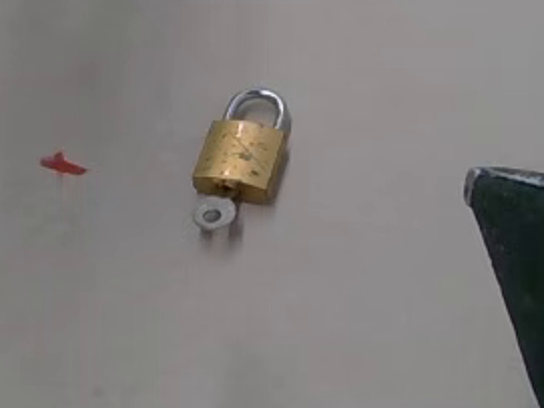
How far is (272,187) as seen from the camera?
224 millimetres

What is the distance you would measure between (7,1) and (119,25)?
44 mm

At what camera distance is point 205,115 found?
0.239 m

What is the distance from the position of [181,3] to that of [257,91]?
0.052 meters

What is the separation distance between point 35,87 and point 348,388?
5.30 inches

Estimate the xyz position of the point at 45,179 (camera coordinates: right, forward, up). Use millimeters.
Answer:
(-66, 224, 7)

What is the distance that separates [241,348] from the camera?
194mm

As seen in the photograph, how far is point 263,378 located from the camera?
0.190m

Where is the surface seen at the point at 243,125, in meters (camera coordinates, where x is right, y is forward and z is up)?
(-0.008, 0.225, 0.022)

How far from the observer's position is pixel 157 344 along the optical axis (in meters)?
0.194

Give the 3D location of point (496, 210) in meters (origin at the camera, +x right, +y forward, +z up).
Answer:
(0.027, 0.101, -0.001)

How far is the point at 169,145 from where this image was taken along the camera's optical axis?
0.233 m

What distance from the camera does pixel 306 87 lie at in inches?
9.68

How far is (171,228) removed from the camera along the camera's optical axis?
215mm

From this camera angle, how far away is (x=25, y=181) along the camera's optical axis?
0.732ft
